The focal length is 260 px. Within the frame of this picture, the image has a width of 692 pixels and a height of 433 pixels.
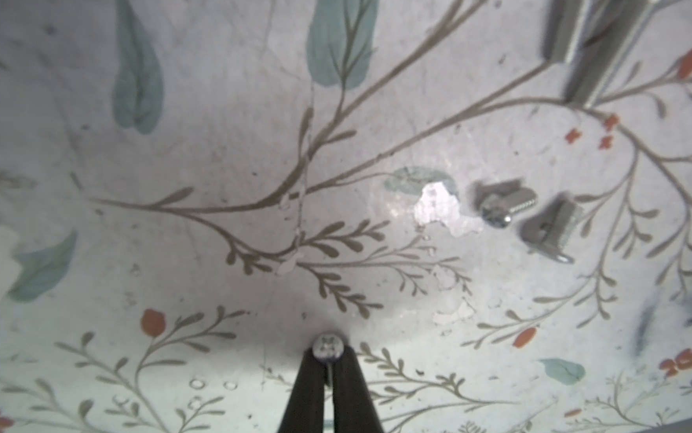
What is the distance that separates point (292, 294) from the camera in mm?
82

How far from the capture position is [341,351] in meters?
0.09

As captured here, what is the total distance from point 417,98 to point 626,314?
11.7cm

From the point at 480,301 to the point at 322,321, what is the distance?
5.5 centimetres

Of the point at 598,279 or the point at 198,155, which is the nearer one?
the point at 198,155

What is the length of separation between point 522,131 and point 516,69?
0.01 metres

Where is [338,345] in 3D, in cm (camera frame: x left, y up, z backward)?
(0.3, -4.1, -8.9)

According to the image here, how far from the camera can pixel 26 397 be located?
9.2cm

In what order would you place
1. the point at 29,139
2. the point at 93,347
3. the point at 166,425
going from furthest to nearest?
the point at 166,425 → the point at 93,347 → the point at 29,139

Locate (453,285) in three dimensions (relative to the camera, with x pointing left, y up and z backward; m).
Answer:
(-0.036, -0.021, -0.090)

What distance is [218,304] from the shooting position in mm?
81

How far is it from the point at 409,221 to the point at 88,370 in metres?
0.12

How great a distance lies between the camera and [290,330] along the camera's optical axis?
3.44 inches

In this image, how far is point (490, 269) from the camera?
8.9 cm

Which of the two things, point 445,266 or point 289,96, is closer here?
point 289,96

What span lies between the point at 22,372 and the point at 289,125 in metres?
0.12

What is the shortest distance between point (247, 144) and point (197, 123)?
0.039ft

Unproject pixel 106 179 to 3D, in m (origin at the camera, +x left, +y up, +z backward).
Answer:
(0.058, 0.008, -0.062)

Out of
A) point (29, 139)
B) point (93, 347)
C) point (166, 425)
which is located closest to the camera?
point (29, 139)

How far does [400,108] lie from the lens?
0.07 metres

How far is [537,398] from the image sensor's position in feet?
0.41

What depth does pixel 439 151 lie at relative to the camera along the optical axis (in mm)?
70
